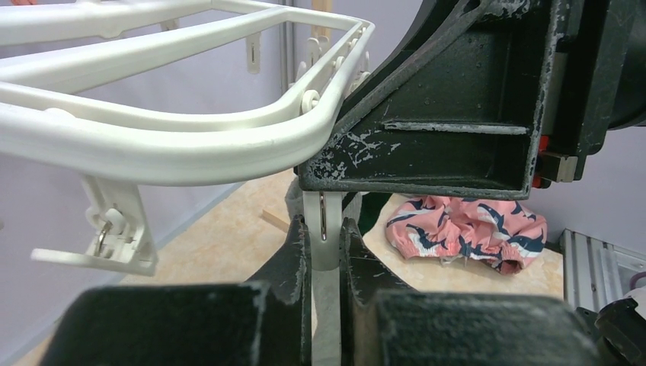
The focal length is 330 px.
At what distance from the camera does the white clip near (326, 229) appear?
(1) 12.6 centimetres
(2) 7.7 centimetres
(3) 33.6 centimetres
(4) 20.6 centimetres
1
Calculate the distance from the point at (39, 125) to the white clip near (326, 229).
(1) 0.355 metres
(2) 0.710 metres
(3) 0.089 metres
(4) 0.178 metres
3
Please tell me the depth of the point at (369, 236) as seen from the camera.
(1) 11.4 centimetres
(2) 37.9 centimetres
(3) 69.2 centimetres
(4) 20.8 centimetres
3
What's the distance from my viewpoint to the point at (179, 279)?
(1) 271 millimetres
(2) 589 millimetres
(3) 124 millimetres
2
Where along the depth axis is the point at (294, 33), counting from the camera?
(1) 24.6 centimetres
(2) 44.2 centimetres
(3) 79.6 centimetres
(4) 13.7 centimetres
3
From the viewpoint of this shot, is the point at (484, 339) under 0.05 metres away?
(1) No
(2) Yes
2
